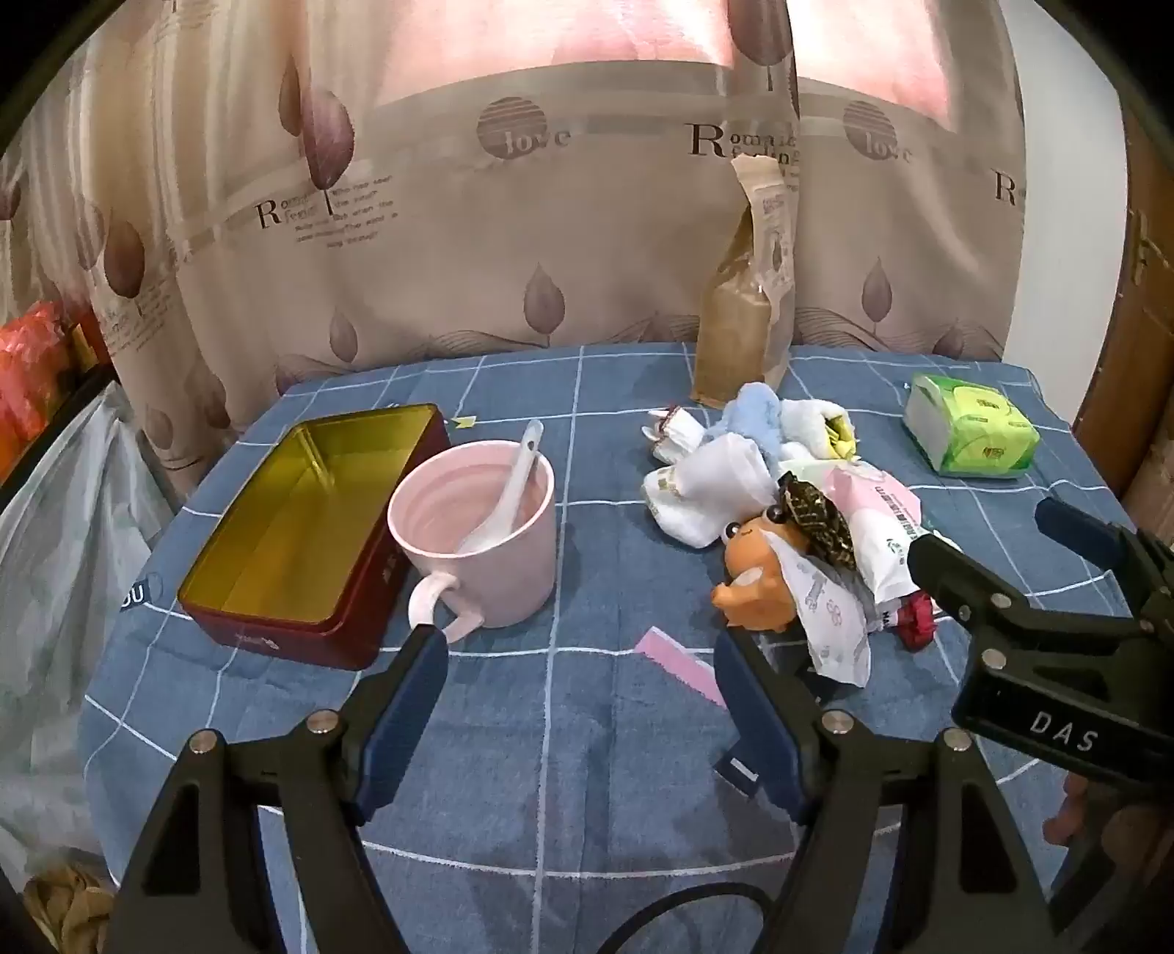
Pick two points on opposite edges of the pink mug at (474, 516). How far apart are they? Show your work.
Real span ≈ 11.6 cm
Edge pixels: (459, 445), (498, 626)
Span in pixels = sqrt((498 - 459)^2 + (626 - 445)^2) = 185 px
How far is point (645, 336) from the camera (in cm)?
54.6
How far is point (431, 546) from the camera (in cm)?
27.3
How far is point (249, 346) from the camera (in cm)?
53.1
